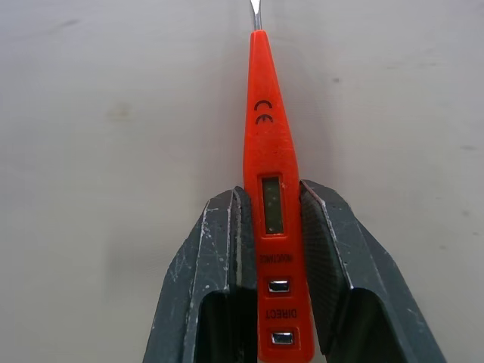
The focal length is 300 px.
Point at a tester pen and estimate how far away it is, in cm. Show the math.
Pixel: (270, 190)
Endpoints: (245, 183), (299, 179)
Apparent size = sqrt((299 - 245)**2 + (183 - 179)**2) = 54 px
Real size ~ 1.7 cm
Distance from the camera = focal length * real size / apparent size = 300 * 1.7 / 54 = 9.4 cm
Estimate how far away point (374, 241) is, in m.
0.066
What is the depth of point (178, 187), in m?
0.106
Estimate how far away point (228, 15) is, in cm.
11.4
